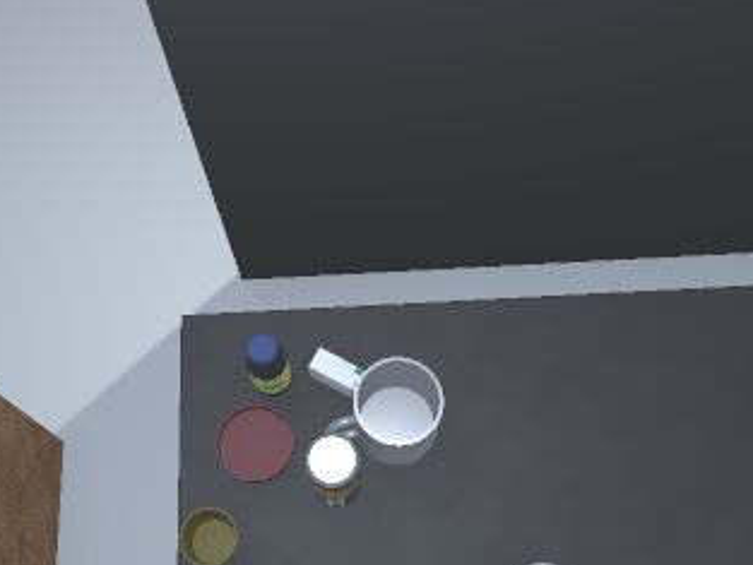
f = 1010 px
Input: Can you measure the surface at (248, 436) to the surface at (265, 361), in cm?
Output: 12.3cm
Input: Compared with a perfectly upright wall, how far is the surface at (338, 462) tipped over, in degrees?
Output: 89°
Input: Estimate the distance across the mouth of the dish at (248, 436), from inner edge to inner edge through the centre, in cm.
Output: 8.2cm
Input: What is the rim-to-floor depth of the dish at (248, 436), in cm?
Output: 1.4cm
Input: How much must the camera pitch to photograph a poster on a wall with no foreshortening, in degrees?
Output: 69°
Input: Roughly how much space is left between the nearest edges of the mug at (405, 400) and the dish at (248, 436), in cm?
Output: 4.4cm
